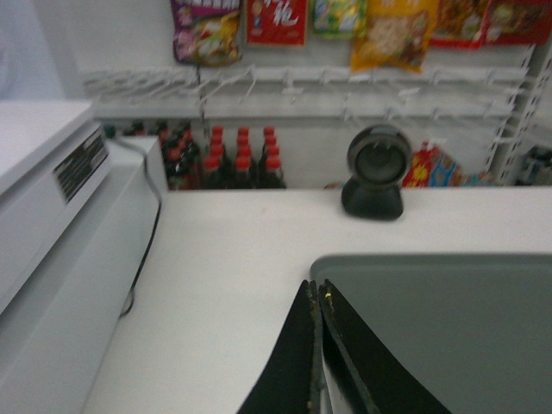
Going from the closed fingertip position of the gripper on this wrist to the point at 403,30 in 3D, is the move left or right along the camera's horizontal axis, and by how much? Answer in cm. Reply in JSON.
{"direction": "right", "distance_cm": 27.3}

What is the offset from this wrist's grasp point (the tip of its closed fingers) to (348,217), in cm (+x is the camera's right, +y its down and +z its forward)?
(8.9, -1.8, 43.9)

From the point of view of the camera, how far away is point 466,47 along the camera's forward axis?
34.52 inches

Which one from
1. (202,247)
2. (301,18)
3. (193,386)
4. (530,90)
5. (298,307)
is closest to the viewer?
(298,307)

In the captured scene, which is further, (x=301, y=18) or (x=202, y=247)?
(x=301, y=18)

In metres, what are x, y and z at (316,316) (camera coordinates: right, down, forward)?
(0.007, 0.023, 0.080)

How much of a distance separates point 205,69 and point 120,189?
594mm

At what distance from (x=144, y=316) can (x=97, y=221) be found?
0.116m

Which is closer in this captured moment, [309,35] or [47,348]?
[47,348]

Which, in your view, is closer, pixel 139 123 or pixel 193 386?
pixel 193 386

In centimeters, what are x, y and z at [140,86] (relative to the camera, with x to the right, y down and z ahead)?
(-36.7, -32.7, 88.3)

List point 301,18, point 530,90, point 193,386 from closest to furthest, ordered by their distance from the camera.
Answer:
point 193,386, point 301,18, point 530,90

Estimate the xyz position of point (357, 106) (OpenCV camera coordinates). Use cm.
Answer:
(20.1, -29.9, 95.9)

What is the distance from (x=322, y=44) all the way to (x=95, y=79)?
577 millimetres

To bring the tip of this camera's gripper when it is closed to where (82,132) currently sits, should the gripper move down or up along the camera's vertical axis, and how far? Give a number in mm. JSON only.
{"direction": "up", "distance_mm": 101}

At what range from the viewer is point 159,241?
48.0 cm

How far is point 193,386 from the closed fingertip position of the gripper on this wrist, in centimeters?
26.5

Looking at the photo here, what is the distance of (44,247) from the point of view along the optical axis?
0.851ft

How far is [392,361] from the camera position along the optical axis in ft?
0.222

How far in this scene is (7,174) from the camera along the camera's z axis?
22.8cm

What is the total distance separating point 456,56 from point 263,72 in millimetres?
508

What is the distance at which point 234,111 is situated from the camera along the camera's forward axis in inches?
37.24

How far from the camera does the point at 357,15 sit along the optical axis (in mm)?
811

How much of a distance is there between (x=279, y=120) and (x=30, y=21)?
2.127ft

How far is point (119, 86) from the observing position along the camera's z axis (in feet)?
2.895

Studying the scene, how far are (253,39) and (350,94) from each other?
0.292 metres

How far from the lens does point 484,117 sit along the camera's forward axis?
3.294 feet
